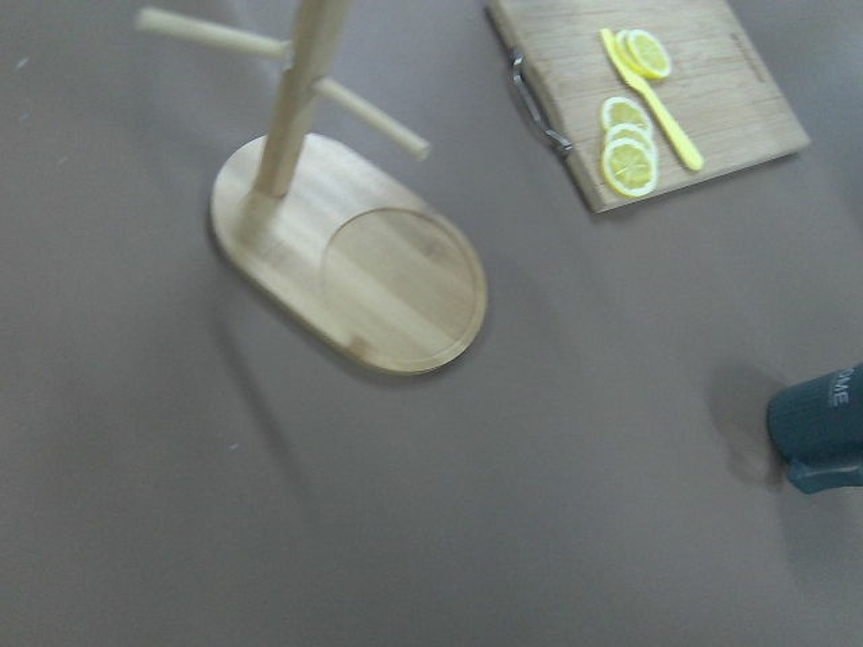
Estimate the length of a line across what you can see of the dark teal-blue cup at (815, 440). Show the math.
Actual span ≈ 9.3 cm
Edge pixels: (815, 379), (815, 491)
Apparent span = 491 - 379 = 112 px
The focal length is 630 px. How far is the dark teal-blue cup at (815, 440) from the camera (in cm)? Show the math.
Distance = focal length × actual span / apparent span = 630 × 9.3 / 112 = 52.3 cm
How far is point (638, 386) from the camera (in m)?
0.517
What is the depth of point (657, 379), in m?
0.527
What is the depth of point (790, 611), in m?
0.494
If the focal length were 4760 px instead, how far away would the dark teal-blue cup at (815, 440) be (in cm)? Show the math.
Distance = focal length × actual span / apparent span = 4760 × 9.3 / 112 = 395.2 cm
